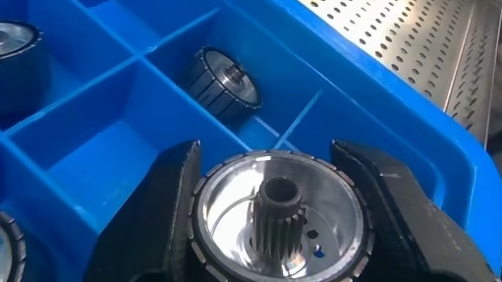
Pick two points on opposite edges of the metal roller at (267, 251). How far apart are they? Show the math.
Real size: about 3.3 cm
Edge pixels: (193, 251), (370, 251)
Size in pixels = 370 - 193 = 177 px
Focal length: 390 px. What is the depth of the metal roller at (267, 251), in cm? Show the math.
Distance from the camera = focal length * real size / size in pixels = 390 * 3.3 / 177 = 7.3 cm
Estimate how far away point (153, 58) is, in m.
0.154
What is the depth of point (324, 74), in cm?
16.3
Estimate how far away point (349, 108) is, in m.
0.162
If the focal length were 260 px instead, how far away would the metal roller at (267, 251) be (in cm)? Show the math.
Distance from the camera = focal length * real size / size in pixels = 260 * 3.3 / 177 = 4.8 cm
